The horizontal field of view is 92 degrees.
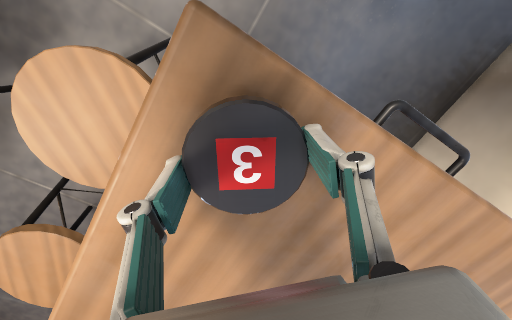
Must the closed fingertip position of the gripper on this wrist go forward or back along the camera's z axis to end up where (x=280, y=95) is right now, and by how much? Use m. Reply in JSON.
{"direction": "forward", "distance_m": 0.022}

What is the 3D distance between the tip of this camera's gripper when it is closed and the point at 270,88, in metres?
0.064

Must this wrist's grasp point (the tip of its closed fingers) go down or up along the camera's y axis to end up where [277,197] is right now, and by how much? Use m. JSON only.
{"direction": "down", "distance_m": 0.025}

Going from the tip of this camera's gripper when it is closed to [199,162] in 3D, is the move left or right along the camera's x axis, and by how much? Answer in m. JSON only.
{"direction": "left", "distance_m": 0.032}

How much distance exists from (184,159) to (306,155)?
0.084m

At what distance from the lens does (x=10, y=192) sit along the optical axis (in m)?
1.041

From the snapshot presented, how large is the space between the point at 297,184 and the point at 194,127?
0.274ft

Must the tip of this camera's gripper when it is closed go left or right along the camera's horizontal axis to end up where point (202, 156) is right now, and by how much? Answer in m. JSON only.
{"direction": "left", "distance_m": 0.029}

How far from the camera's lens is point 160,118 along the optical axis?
0.643ft

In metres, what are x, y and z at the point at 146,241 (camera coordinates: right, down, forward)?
(-0.047, 0.035, 0.108)

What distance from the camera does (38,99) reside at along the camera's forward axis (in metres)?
0.471

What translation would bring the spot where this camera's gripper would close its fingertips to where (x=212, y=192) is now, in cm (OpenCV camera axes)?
(-2.5, 2.1, 0.9)

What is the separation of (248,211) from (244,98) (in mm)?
85

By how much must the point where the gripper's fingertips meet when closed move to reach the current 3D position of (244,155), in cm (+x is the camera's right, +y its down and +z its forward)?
(-0.1, -0.6, -0.3)

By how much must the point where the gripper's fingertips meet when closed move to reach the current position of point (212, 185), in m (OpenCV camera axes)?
(-0.025, 0.015, 0.007)

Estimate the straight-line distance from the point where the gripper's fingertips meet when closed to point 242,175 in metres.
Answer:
0.009

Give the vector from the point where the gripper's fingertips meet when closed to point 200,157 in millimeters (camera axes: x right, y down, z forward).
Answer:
(-31, -5, -3)

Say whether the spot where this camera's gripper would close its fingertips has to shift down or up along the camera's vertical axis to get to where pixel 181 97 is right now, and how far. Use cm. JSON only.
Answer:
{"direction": "up", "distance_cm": 5.1}

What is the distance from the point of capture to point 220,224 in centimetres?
24.7

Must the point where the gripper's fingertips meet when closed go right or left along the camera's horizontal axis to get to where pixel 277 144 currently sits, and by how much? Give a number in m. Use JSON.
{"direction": "right", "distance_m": 0.021}
